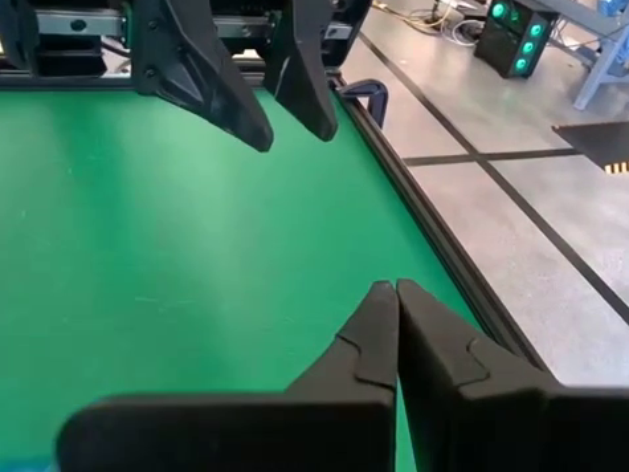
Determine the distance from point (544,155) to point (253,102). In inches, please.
94.8
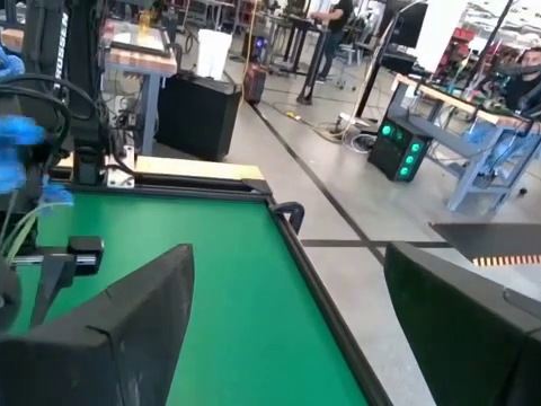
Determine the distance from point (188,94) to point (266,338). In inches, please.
97.7
